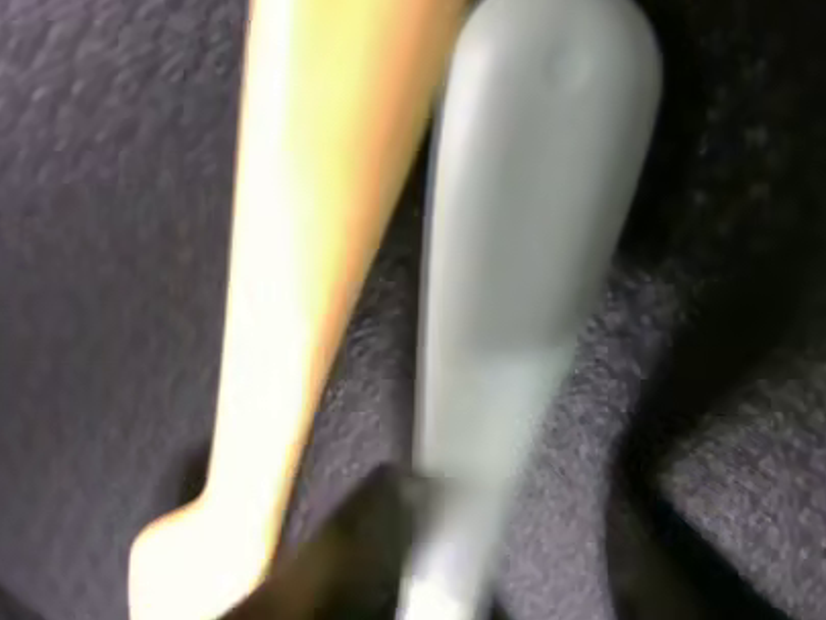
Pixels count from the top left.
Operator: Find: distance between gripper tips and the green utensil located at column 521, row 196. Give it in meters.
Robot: about 0.046 meters
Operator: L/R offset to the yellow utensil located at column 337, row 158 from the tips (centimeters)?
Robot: left 1.9 centimeters
